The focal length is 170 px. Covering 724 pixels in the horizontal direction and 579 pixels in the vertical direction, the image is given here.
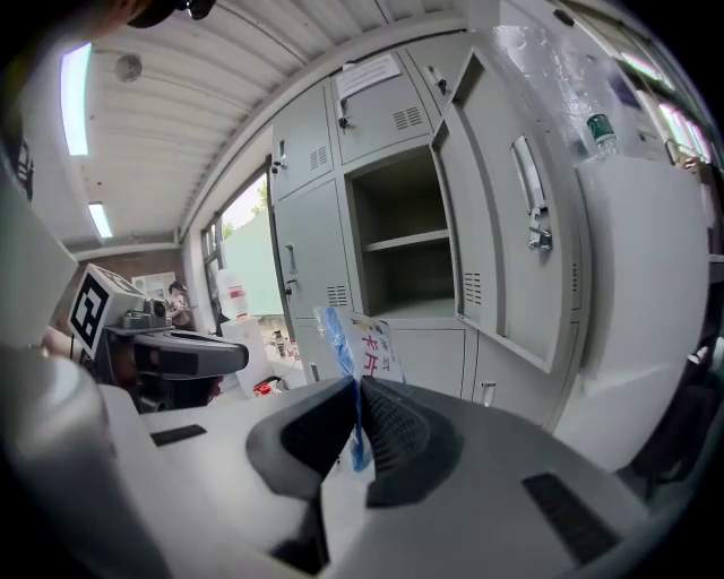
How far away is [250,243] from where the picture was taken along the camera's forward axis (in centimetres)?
191.1

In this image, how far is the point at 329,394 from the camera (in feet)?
0.274

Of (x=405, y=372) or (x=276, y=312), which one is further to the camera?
(x=276, y=312)

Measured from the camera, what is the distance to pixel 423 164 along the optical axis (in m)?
0.406

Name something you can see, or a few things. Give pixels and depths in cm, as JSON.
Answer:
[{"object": "packet", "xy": [360, 346], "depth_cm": 12.1}]

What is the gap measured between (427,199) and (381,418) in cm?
81.5

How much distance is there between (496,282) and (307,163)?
2.032 feet

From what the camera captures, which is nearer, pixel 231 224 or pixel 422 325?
pixel 422 325

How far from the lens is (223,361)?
117mm

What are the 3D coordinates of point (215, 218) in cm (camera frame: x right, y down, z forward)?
(-246.2, -122.1, 223.7)

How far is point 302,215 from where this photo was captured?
518mm

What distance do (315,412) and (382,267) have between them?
22.50 inches

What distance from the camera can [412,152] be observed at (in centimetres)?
34.8

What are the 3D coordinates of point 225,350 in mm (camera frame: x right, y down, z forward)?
(-117, 51, 120)

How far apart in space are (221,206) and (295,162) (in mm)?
2791

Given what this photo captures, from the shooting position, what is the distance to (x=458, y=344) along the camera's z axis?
36.8 cm

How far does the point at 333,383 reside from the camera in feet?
0.322

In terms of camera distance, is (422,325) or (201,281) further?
(201,281)
